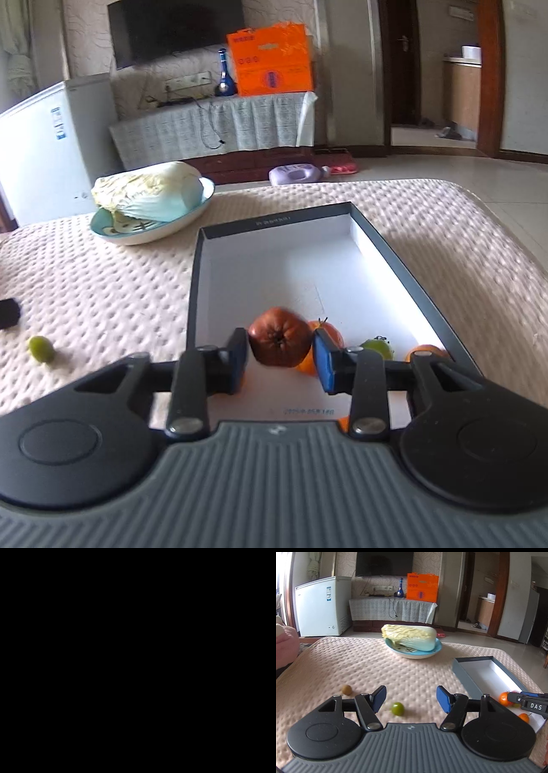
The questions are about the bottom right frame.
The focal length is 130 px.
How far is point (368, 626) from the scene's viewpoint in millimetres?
1725

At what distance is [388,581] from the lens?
1755mm

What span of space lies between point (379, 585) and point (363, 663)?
6.250 ft

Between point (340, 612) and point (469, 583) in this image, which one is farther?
point (469, 583)

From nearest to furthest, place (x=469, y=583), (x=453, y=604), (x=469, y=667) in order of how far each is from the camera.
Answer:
(x=469, y=667), (x=453, y=604), (x=469, y=583)

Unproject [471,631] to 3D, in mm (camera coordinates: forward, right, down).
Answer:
(2365, 1230, -553)

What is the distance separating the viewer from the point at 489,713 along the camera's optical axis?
62 millimetres

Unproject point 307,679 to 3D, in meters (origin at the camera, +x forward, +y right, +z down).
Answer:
(0.261, -0.292, 0.058)

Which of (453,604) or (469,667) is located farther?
(453,604)

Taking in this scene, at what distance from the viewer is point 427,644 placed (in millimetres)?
410

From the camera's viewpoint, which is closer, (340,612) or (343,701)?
(343,701)

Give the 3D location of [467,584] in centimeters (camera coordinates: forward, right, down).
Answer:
(275.4, 150.3, -199.2)

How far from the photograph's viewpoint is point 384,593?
1860 millimetres

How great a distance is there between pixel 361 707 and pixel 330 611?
5.861ft

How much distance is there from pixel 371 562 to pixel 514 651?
9.938 feet

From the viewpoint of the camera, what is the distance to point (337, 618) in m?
1.432

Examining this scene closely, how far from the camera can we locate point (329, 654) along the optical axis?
38.0cm

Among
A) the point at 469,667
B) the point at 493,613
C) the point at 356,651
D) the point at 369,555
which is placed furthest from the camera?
the point at 493,613

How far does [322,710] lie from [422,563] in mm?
2197

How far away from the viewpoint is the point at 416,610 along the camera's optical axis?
1.622 metres

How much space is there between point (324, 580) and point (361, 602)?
25.19 inches

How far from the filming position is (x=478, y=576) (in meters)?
2.578

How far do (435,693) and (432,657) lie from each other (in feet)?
0.543
